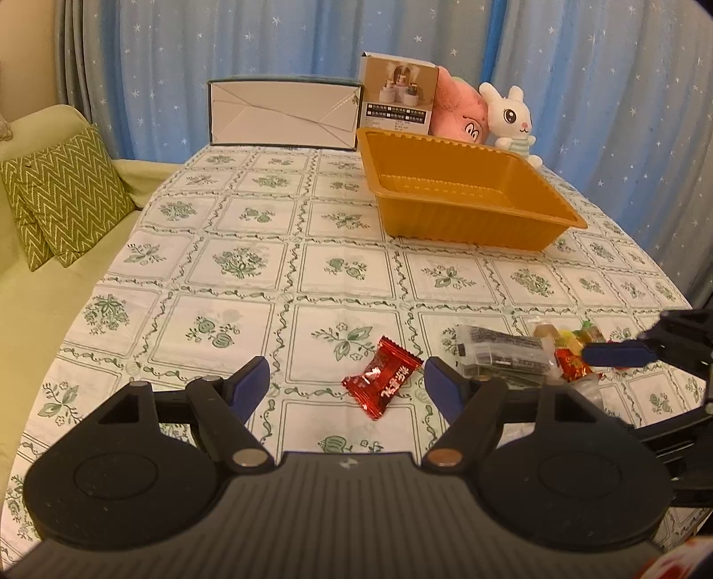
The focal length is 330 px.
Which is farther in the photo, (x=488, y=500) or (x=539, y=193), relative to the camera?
(x=539, y=193)

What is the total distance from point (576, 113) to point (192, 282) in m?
1.01

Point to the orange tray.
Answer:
[464, 196]

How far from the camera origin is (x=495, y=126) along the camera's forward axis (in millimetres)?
548

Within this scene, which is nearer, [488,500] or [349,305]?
[488,500]

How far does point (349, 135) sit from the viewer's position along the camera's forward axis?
553 millimetres

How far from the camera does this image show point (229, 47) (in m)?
0.75

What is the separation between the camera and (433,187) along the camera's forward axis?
1.534 feet

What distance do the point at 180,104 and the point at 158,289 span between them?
977 millimetres

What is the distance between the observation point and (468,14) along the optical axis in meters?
0.55

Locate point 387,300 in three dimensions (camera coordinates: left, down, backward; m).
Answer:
(-0.034, 0.016, -0.282)

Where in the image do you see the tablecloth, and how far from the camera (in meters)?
(232, 258), 0.302 meters

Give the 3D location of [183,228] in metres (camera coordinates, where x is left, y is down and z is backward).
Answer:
(0.181, -0.058, -0.333)

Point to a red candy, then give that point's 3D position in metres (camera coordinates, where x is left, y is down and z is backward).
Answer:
(382, 384), at (-0.021, 0.064, -0.201)

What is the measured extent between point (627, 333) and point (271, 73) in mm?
979

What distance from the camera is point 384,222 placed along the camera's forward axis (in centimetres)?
34.4

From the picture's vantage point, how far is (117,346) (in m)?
0.20

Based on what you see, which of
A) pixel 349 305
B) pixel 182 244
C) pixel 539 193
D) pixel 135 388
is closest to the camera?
pixel 135 388

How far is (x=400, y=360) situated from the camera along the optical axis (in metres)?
0.22

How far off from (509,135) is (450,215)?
37.6 centimetres
